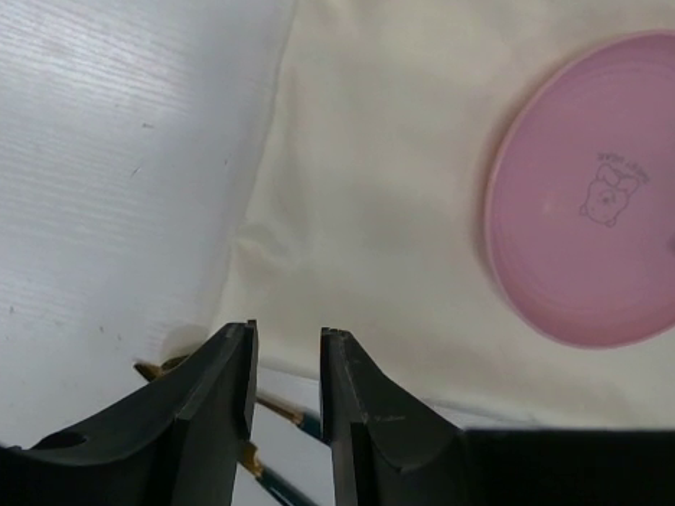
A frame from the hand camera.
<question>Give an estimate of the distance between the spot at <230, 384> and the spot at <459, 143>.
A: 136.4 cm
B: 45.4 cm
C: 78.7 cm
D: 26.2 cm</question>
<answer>D</answer>
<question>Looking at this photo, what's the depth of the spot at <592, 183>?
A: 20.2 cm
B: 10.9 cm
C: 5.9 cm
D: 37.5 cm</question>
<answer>D</answer>
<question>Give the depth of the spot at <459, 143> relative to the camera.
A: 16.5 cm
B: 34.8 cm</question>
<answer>B</answer>
